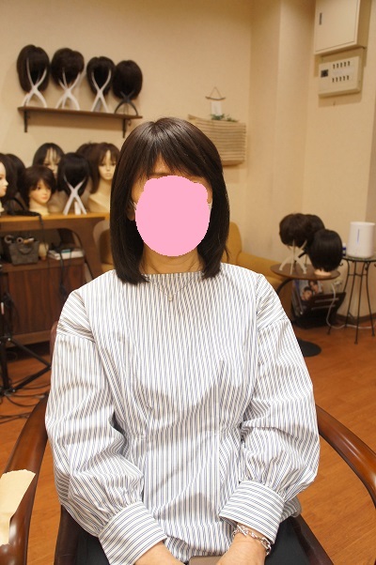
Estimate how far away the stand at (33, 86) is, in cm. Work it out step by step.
Endpoints: (27, 60), (25, 106)
Real size ≈ 31.2 cm
Size in the image = sqrt((27 - 25)^2 + (106 - 60)^2) = 46 px
Focal length ≈ 440 px
Depth = focal length * real size / size in the image = 440 * 31.2 / 46 = 298.4 cm
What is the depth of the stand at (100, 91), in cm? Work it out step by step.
Endpoints: (109, 70), (108, 112)
Real size ≈ 30.9 cm
Size in the image = sqrt((109 - 108)^2 + (112 - 70)^2) = 42 px
Depth = focal length * real size / size in the image = 440 * 30.9 / 42 = 323.7 cm
